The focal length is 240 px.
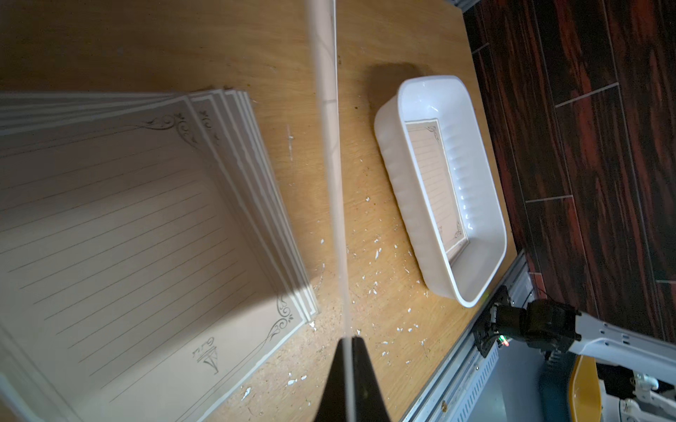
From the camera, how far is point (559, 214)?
0.64 meters

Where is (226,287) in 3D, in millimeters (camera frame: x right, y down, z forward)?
(-108, 71, 235)

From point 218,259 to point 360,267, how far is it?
185 millimetres

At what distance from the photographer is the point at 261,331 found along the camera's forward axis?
0.25 m

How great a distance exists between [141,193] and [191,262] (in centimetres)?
6.8

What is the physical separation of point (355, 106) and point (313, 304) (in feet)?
0.92

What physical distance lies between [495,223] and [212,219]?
52.2cm

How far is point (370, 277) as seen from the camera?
0.35 m

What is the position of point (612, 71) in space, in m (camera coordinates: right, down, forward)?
(0.606, -0.289, 0.502)

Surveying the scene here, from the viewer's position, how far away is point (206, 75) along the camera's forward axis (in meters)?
0.25

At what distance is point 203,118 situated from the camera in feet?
0.80

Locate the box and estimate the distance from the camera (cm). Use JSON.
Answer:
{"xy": [399, 190], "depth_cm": 37.4}

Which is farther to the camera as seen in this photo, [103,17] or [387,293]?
[387,293]

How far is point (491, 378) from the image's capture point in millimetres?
509

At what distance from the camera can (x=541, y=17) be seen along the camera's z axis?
0.56 meters

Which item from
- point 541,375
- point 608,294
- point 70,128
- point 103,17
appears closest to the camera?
point 70,128

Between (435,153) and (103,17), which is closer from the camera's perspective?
(103,17)

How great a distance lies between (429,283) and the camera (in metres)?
0.40
